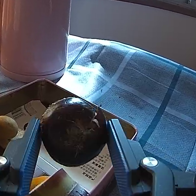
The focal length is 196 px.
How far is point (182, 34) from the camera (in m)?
1.502
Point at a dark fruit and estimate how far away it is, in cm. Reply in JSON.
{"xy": [73, 131], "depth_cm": 10.8}
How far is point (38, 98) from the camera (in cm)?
28.1
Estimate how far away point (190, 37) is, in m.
1.561
